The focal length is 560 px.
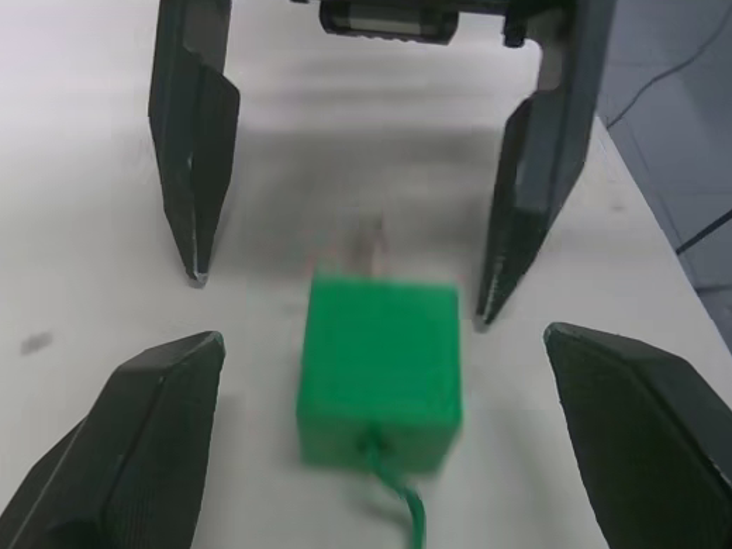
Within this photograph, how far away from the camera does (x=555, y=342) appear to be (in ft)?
0.33

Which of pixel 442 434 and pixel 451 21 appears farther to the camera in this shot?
pixel 451 21

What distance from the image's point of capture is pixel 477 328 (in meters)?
0.14

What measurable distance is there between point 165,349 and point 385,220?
8.6 cm

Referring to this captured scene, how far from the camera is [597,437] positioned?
0.08m

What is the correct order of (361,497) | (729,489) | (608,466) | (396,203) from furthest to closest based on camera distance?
(396,203) > (361,497) > (608,466) > (729,489)

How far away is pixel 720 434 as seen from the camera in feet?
0.21

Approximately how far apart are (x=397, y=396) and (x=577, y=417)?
30 mm

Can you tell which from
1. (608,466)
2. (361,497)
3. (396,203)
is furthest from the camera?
(396,203)

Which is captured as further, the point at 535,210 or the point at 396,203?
the point at 396,203

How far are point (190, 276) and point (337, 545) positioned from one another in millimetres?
75

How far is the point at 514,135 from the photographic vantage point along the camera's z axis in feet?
0.42

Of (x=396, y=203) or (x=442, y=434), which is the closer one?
(x=442, y=434)

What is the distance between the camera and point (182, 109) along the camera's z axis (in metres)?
0.13

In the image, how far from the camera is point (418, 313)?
4.21 inches

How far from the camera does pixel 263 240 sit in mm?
159

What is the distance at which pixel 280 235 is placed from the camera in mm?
160

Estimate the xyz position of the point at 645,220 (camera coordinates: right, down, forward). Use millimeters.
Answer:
(82, -16, 168)

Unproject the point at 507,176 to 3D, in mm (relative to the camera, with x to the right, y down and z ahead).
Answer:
(31, -22, 126)

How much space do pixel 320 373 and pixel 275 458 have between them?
0.03 meters

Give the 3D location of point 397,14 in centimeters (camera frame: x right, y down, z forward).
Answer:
(0.8, -6.5, 14.2)
